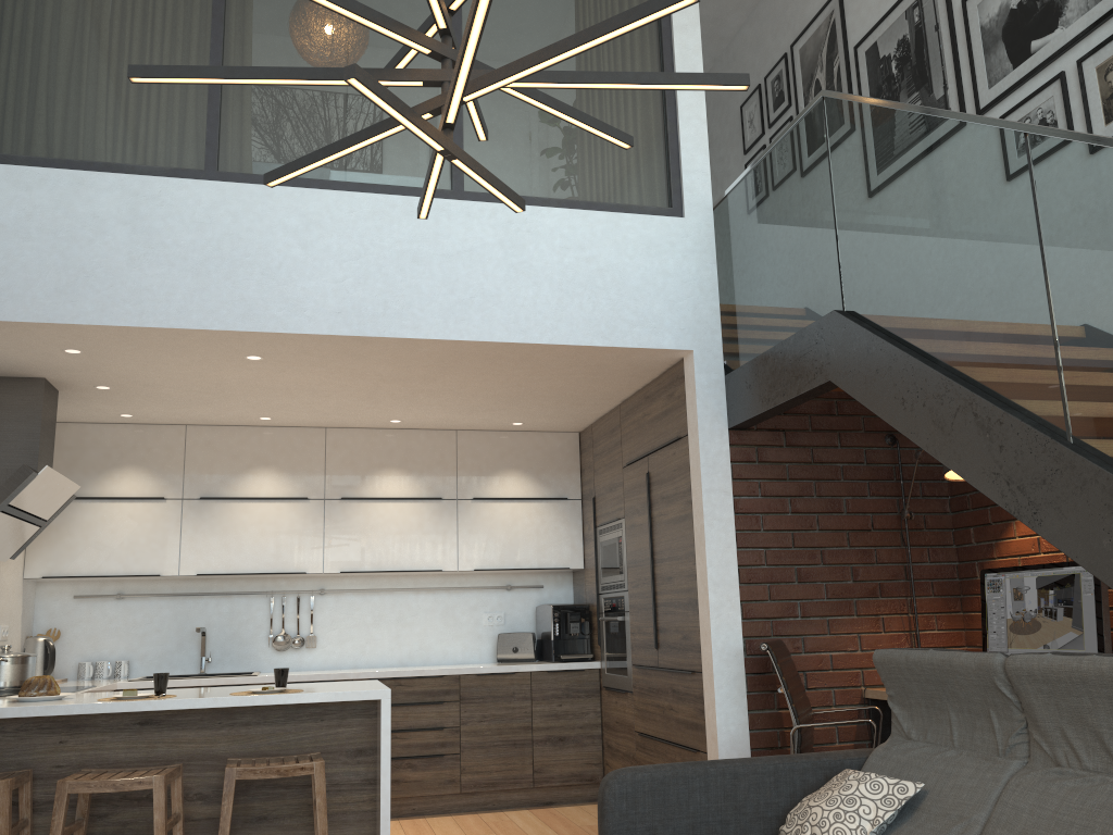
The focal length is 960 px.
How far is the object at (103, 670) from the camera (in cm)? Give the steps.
Edges: (77, 673), (129, 670)
Real size ≈ 32.1 cm
Apparent size = sqrt((129 - 77)^2 + (673 - 670)^2) = 52 px
Depth = focal length * real size / apparent size = 960 * 32.1 / 52 = 592.6 cm
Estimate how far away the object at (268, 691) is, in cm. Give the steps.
Edges: (248, 692), (294, 689)
Real size ≈ 19.3 cm
Apparent size = sqrt((294 - 248)^2 + (692 - 689)^2) = 46 px
Depth = focal length * real size / apparent size = 960 * 19.3 / 46 = 402.8 cm
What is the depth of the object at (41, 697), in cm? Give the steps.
Edges: (6, 700), (75, 696)
Real size ≈ 29.1 cm
Apparent size = sqrt((75 - 6)^2 + (700 - 696)^2) = 69 px
Depth = focal length * real size / apparent size = 960 * 29.1 / 69 = 404.9 cm
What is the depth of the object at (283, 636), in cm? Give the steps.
Edges: (297, 595), (297, 649)
Real size ≈ 35.2 cm
Apparent size = 649 - 595 = 54 px
Depth = focal length * real size / apparent size = 960 * 35.2 / 54 = 625.8 cm
